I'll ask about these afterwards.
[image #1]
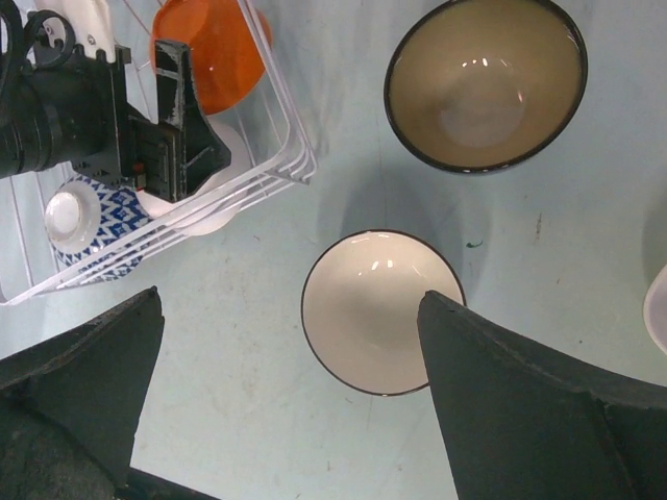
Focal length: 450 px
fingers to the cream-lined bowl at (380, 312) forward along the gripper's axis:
0.109 m.
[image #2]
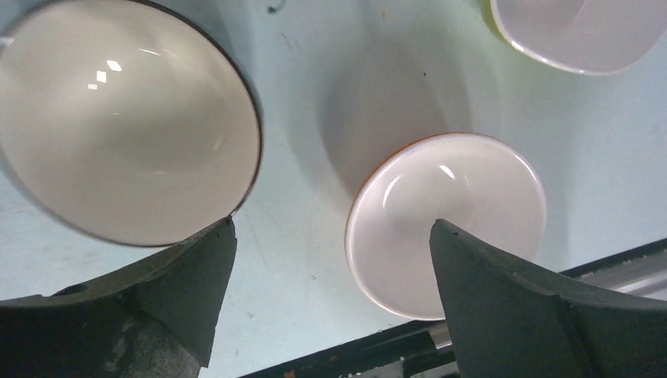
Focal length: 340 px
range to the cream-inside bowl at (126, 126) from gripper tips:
0.145 m.
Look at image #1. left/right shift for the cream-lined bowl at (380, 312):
Right: 0.072 m.
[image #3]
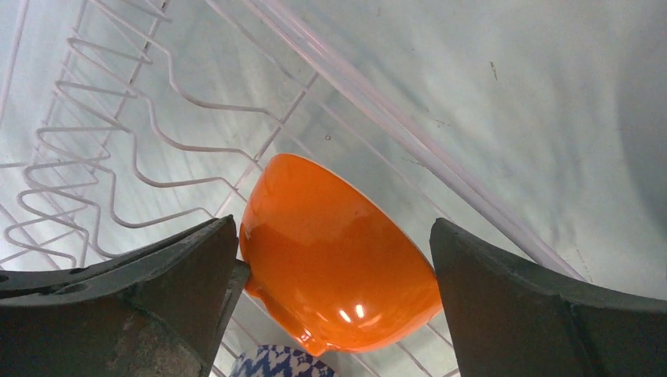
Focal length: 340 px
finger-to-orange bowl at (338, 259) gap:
0.015 m.
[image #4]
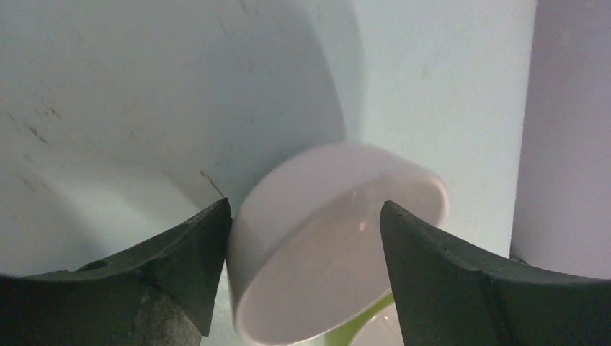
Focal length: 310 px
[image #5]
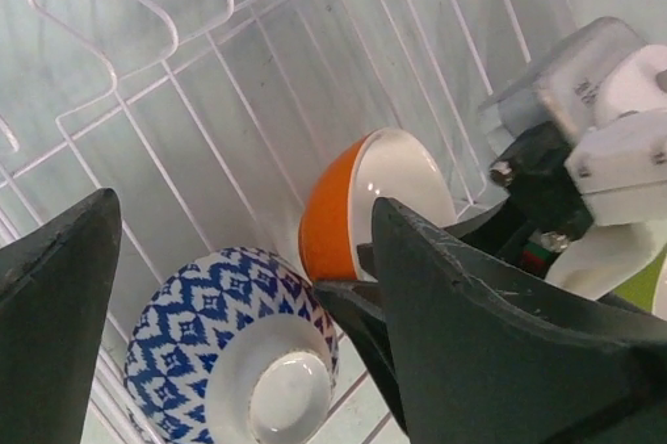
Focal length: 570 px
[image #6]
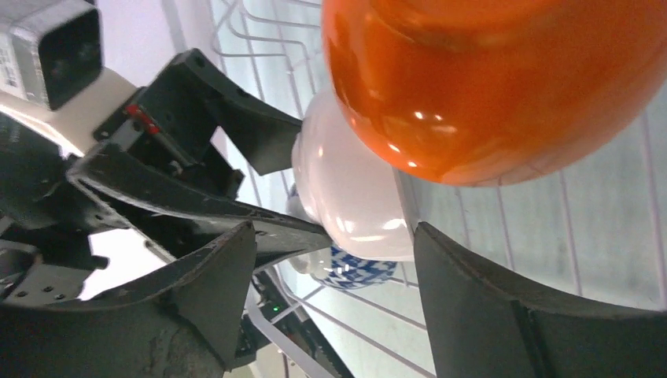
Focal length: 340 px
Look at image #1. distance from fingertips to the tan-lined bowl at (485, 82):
0.276 m.
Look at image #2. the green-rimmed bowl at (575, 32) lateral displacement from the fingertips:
Right: 0.140 m.
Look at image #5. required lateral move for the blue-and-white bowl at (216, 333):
Left.
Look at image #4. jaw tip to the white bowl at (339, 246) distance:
0.039 m.
